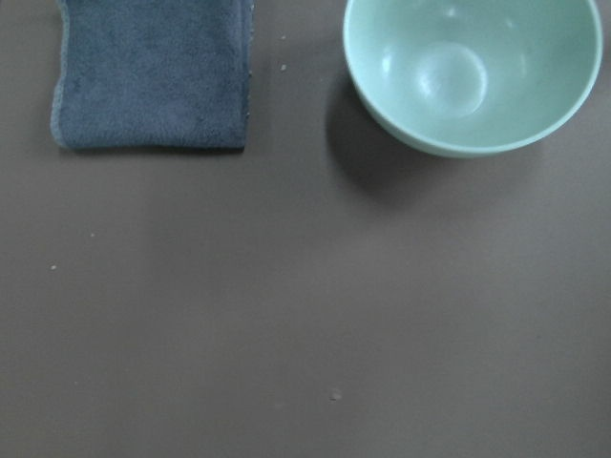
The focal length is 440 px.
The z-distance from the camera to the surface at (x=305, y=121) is 28.7 centimeters.
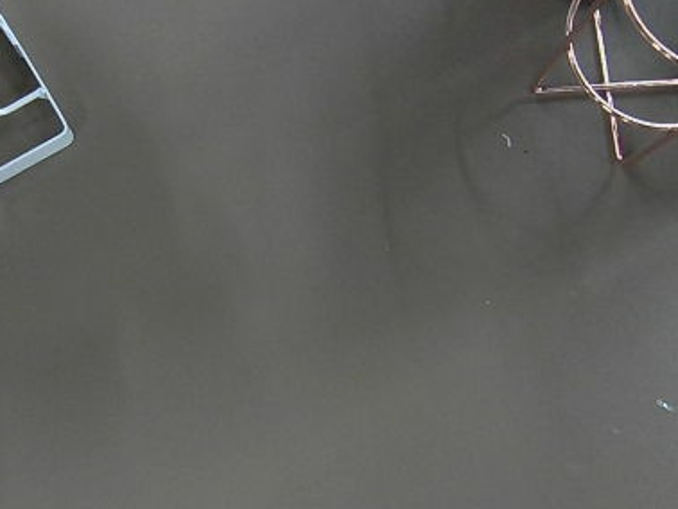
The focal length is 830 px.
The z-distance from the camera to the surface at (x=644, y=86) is 45.7 centimeters.
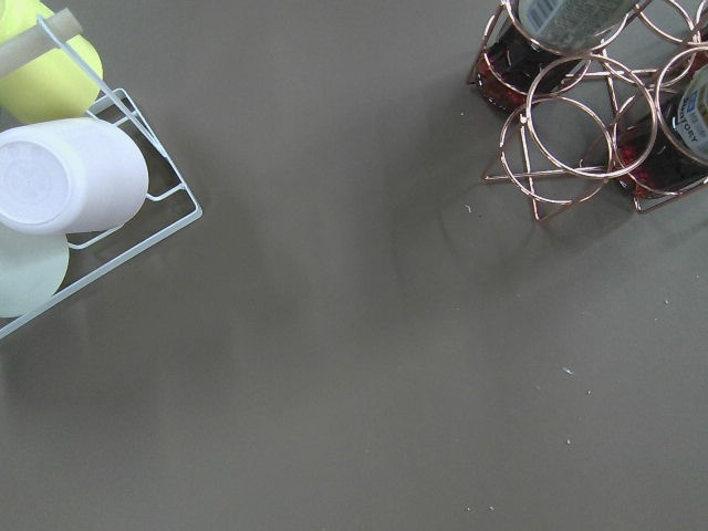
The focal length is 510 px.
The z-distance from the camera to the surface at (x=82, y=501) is 39.6 centimeters.
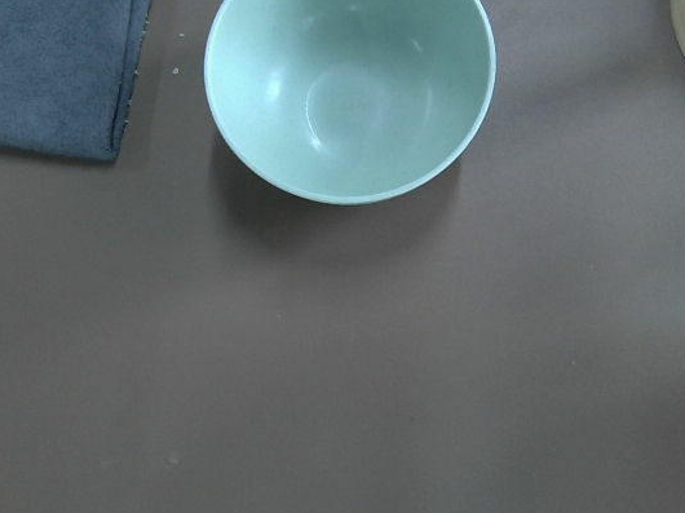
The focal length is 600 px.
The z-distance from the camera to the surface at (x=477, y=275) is 31.3 centimeters.
